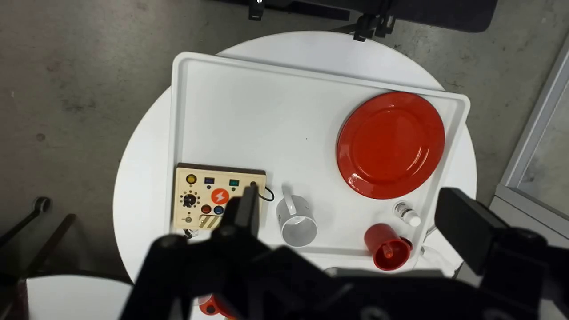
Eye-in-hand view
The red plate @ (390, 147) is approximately 0.257 m in width.
